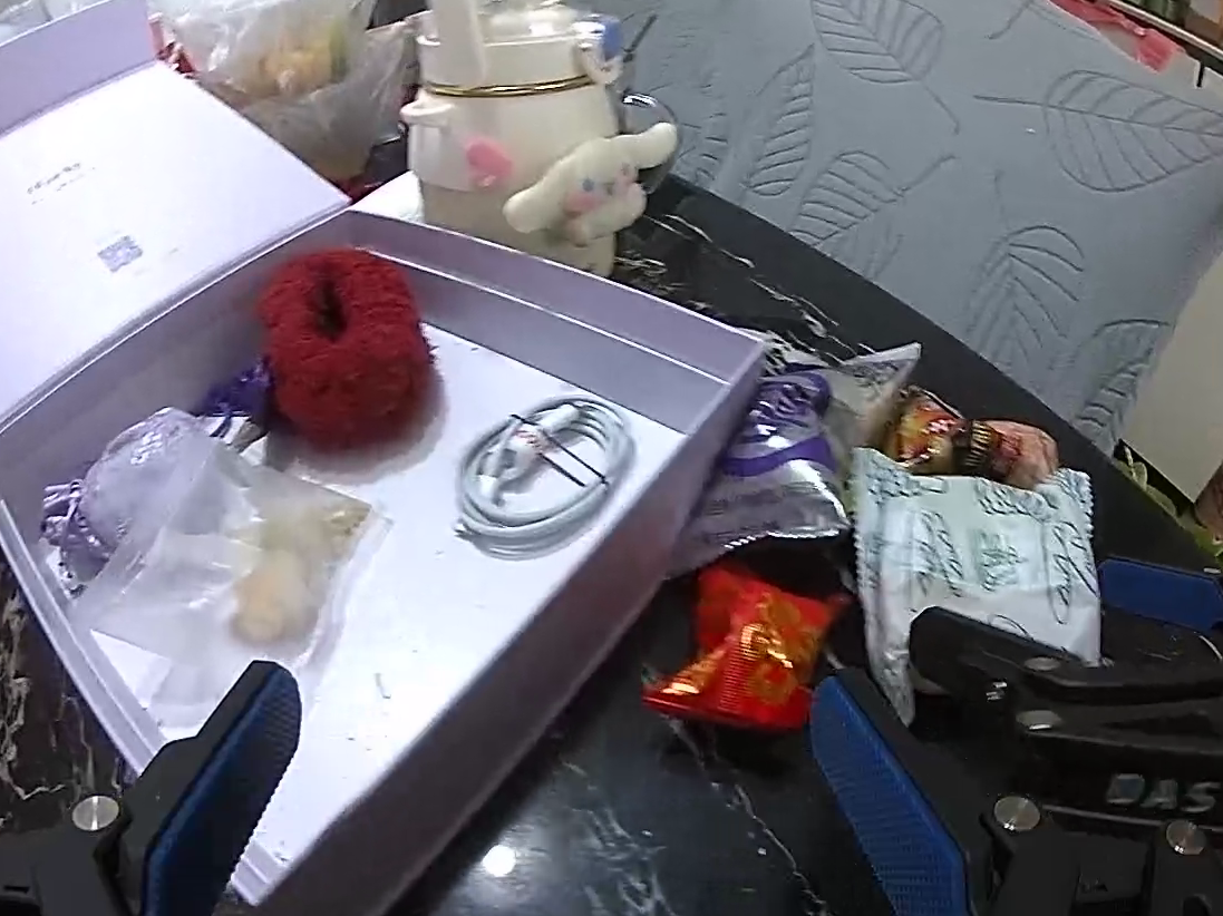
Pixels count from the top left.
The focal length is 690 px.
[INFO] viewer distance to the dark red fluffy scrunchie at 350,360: 0.24 m
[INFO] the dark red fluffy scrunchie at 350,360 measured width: 0.06 m
